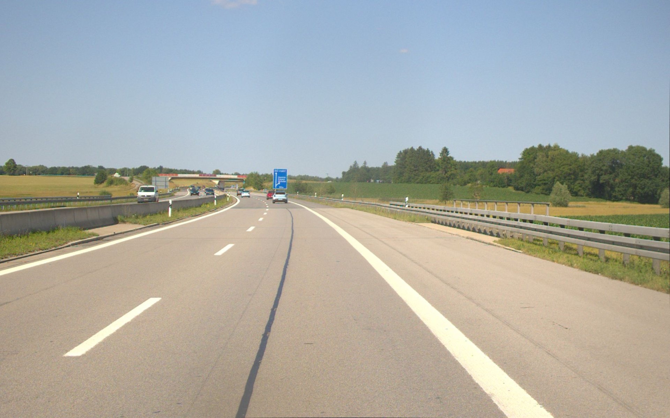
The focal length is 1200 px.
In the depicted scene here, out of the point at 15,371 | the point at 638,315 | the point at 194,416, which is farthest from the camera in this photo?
the point at 638,315

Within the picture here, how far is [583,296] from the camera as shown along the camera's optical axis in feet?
57.1

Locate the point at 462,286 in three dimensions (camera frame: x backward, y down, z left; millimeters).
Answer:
(-19091, 1305, -2079)

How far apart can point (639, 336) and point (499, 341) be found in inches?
63.8

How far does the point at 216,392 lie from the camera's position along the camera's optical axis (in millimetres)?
9004

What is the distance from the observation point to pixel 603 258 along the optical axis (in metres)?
25.8

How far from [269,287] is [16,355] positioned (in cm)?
818

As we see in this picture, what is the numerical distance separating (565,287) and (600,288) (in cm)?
54

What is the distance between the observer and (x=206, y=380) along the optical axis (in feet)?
31.6

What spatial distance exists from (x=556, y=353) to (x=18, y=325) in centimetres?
615

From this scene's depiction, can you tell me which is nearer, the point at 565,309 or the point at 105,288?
the point at 565,309

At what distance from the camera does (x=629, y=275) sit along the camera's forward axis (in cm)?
2074

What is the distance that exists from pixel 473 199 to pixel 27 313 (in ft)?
132

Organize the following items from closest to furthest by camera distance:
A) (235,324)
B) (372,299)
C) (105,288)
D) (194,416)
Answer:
(194,416)
(235,324)
(372,299)
(105,288)

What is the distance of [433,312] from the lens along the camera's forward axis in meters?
15.0

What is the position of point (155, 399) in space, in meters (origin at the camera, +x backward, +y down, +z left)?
(-8.80, 1.42, 1.31)

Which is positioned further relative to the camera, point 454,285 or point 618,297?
point 454,285

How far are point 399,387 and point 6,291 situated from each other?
34.7 ft

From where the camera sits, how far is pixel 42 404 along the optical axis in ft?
28.1

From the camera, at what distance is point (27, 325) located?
1366cm

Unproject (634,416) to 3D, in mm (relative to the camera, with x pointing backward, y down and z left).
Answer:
(-8172, 1443, -2061)

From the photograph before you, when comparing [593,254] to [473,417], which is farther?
[593,254]

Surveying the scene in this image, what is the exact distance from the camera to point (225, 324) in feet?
44.3
